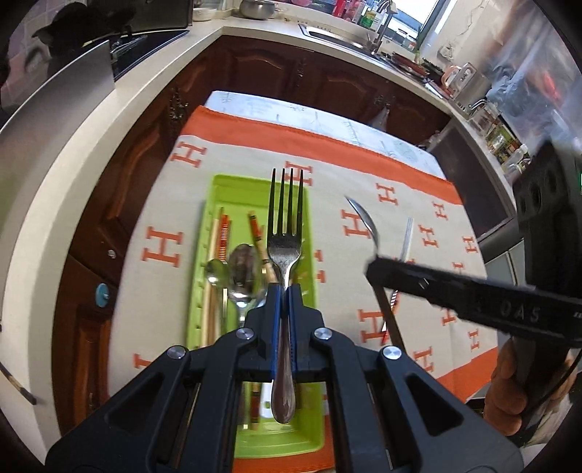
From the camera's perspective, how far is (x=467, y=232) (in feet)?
1.406

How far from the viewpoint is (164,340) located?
18.6 cm

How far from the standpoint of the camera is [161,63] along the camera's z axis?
285mm

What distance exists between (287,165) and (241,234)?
0.149 meters

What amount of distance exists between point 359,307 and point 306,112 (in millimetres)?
428

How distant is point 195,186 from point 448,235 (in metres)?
0.497

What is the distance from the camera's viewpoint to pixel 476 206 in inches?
26.94

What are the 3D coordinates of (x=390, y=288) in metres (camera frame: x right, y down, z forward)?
(0.063, 0.036, 0.121)

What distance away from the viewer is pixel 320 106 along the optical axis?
2.806ft

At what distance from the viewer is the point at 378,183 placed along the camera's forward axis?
0.398m

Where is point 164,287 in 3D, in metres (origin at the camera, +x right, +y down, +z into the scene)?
(-0.132, 0.063, 0.213)

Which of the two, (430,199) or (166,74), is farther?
(430,199)

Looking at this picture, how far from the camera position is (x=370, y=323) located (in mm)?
257

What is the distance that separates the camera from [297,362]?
0.224ft

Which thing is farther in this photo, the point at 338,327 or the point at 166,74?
the point at 166,74

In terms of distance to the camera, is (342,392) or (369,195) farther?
(369,195)

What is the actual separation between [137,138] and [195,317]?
1.015 ft

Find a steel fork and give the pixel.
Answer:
(286, 233)

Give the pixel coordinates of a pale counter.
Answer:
[91,120]

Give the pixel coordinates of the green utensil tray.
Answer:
(218, 189)
